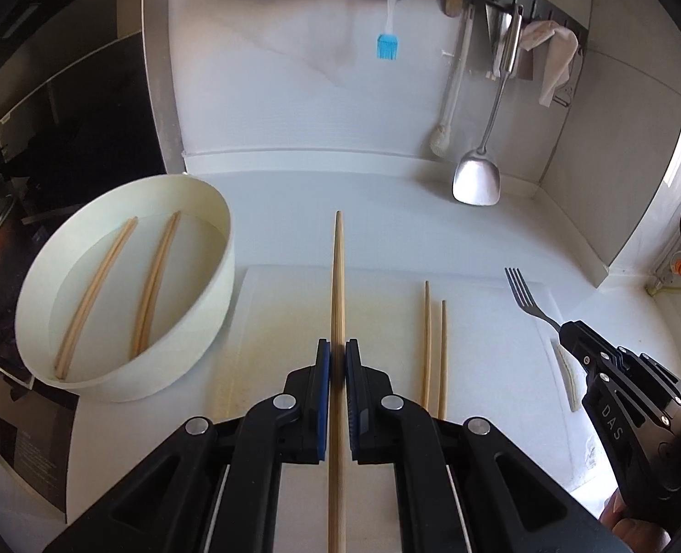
Of the point at [508, 207] and the white bowl at [191, 337], the shallower in depth is the white bowl at [191, 337].
For the point at [121, 385] versus the point at [322, 102], the deeper object is the point at [322, 102].
Checking the point at [236, 102] against the point at [271, 495], the one with less depth is the point at [271, 495].
